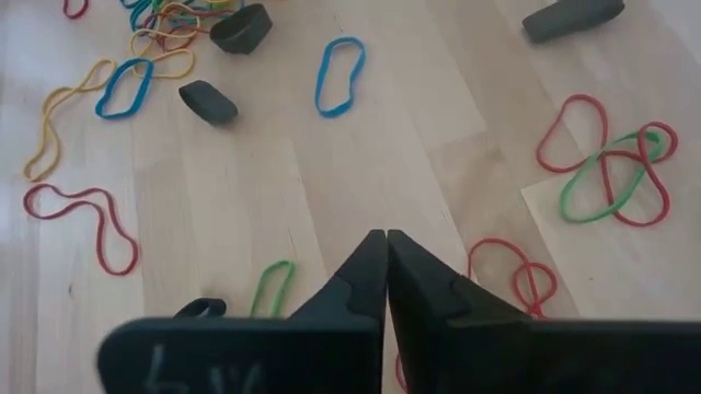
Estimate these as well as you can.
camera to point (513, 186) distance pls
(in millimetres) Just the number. 237
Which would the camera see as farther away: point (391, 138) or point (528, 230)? point (391, 138)
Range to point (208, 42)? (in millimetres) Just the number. 329
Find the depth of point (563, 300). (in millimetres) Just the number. 211
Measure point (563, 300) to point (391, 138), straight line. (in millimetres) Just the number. 152
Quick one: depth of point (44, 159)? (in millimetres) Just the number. 326
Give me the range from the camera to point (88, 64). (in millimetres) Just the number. 353
